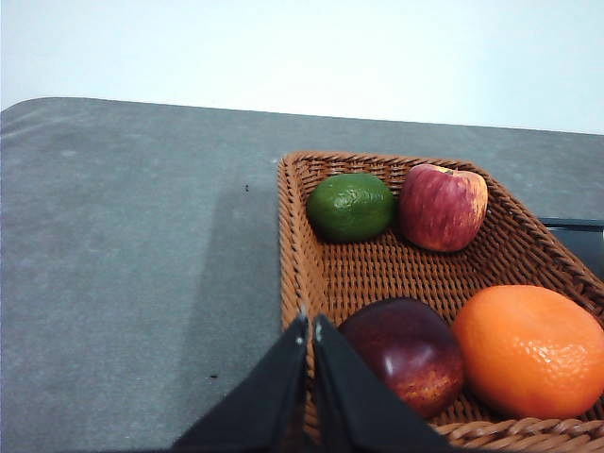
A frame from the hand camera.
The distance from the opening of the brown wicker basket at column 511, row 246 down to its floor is 0.054 m.
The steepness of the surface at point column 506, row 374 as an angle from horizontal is 70°.
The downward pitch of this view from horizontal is 31°.
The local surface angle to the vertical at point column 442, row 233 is 1°.
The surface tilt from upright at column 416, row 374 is 50°.
